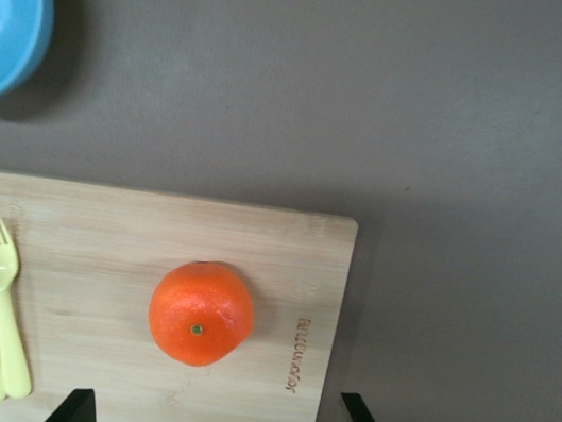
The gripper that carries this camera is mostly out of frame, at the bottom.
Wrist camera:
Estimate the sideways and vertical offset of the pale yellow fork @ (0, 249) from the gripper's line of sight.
179 mm left; 57 mm up

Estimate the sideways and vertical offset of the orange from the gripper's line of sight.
18 mm left; 16 mm up

